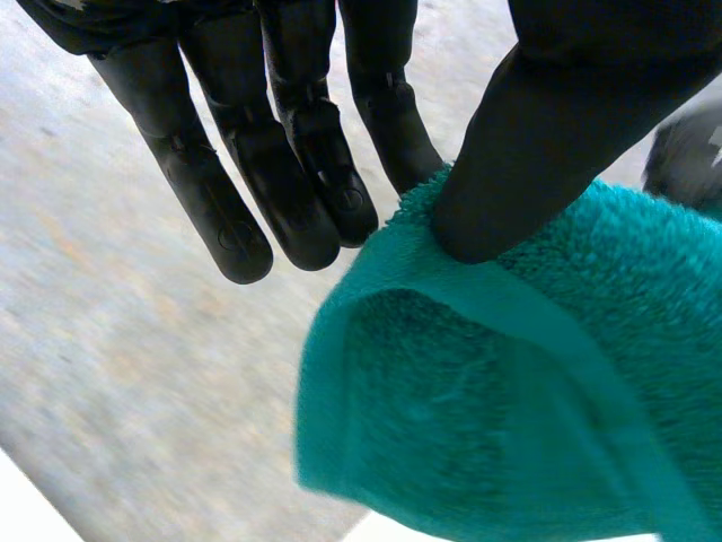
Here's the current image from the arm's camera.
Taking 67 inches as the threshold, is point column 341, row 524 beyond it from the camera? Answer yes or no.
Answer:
No
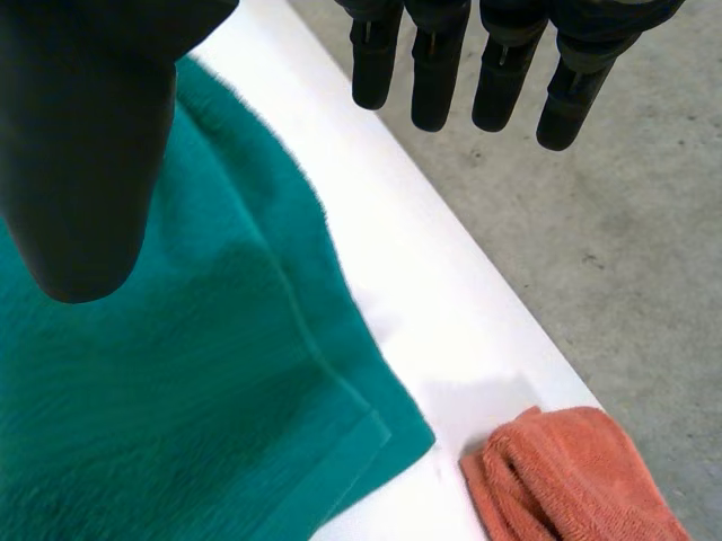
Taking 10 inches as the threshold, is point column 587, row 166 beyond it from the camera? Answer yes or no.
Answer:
Yes
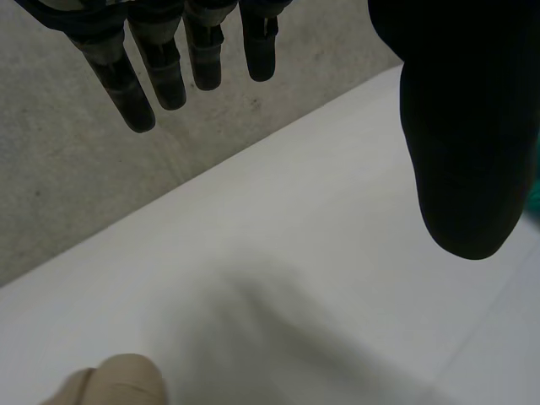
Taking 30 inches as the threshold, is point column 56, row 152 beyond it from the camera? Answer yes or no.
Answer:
No
